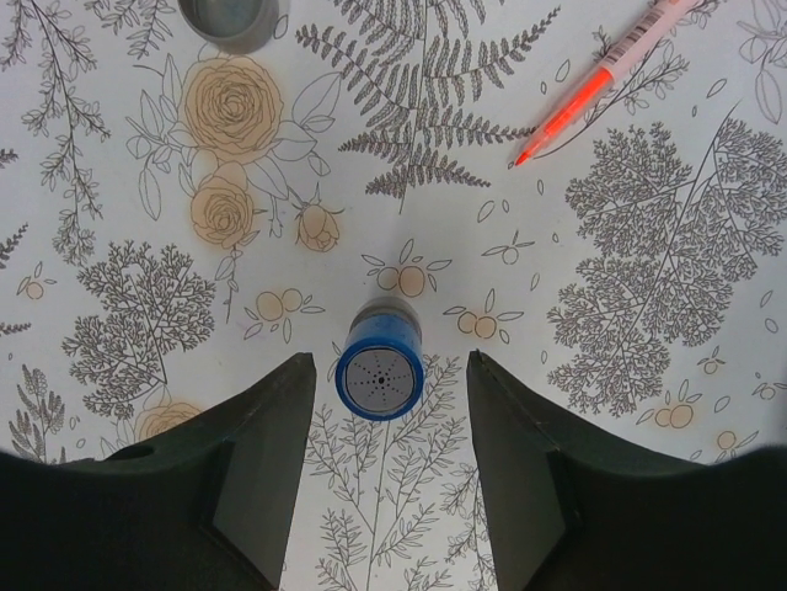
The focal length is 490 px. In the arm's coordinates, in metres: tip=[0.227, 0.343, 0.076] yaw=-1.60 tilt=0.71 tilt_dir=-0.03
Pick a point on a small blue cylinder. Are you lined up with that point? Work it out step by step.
Small blue cylinder: pixel (381, 363)
Where the gripper would land, going straight down: (389, 363)
Gap right in the picture ≈ -0.003 m
Gap up in the picture ≈ 0.001 m
Picture right, in the arm's axes = (cos(yaw), sin(yaw)) = (cos(-1.60), sin(-1.60)) = (-0.029, -1.000)
Picture up, in the arm's axes = (-sin(yaw), cos(yaw)) = (1.000, -0.029)
Move = gap right · picture right + gap up · picture up = -0.003 · (-0.029, -1.000) + 0.001 · (1.000, -0.029) = (0.001, 0.003) m
New position = tip + move = (0.227, 0.343) + (0.001, 0.003) = (0.228, 0.346) m
Length of the move = √(0.001² + 0.003²) = 0.003 m
Lined up (within 0.02 m)? 0.003 < 0.02, so yes
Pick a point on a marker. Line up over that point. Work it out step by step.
Marker: pixel (624, 58)
Where the gripper would land, going straight down: (389, 363)
Gap right in the picture ≈ 0.085 m
Gap up in the picture ≈ 0.102 m
Picture right, in the arm's axes = (cos(yaw), sin(yaw)) = (cos(-1.60), sin(-1.60)) = (-0.029, -1.000)
Picture up, in the arm's axes = (-sin(yaw), cos(yaw)) = (1.000, -0.029)
Move = gap right · picture right + gap up · picture up = 0.085 · (-0.029, -1.000) + 0.102 · (1.000, -0.029) = (0.100, -0.088) m
New position = tip + move = (0.227, 0.343) + (0.100, -0.088) = (0.327, 0.255) m
Length of the move = √(0.100² + (-0.088)²) = 0.133 m
Lined up already (within 0.02 m)? 0.133 ≥ 0.02, so no
